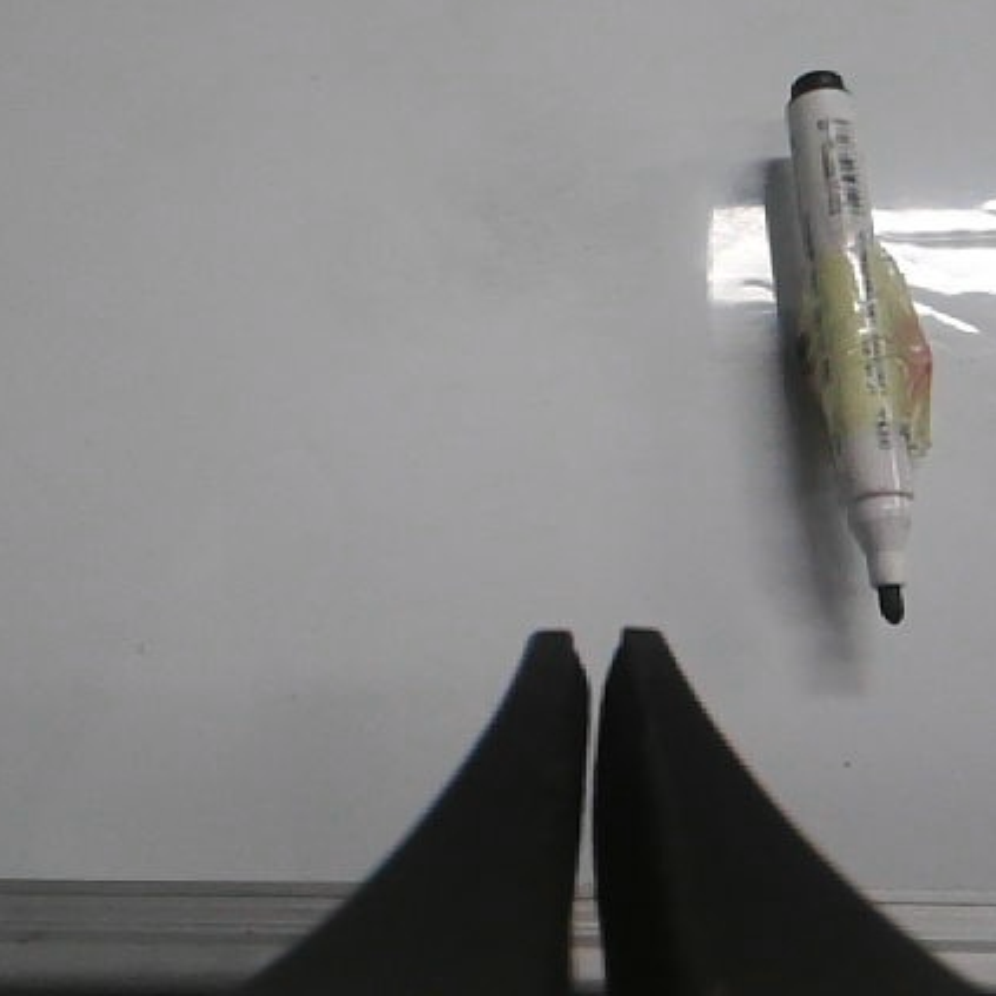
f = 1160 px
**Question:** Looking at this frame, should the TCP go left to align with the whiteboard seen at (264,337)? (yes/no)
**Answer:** Yes.

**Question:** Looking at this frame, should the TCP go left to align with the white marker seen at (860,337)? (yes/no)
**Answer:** No.

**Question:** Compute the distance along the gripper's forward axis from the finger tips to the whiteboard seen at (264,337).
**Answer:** 0.169 meters.

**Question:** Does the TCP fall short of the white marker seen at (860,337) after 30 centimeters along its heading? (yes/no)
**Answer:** No.

